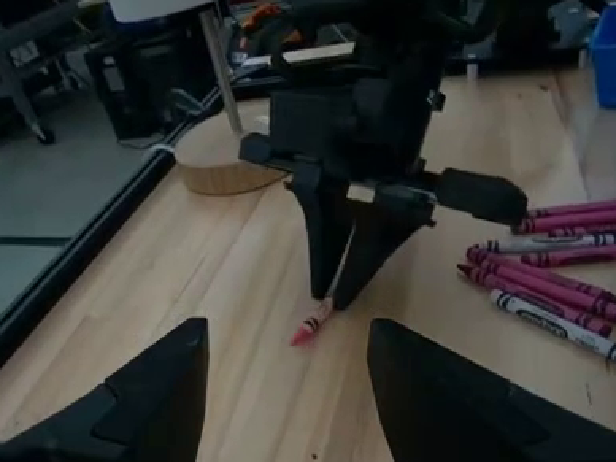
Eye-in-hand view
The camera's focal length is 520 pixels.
[request] For my depth test, please say which of the surface at (194,421) and the surface at (542,86) is the farther object.
[reply] the surface at (542,86)
[request] For my depth test, please say which of the surface at (2,423) and the surface at (581,424) is the farther object.
[reply] the surface at (2,423)
[request] For my depth test, please say which of the surface at (191,40) and the surface at (465,231) is the farther object.
[reply] the surface at (191,40)
[request] is the surface at (10,288) closer than 1100 mm to the camera
Yes or no?
[reply] no
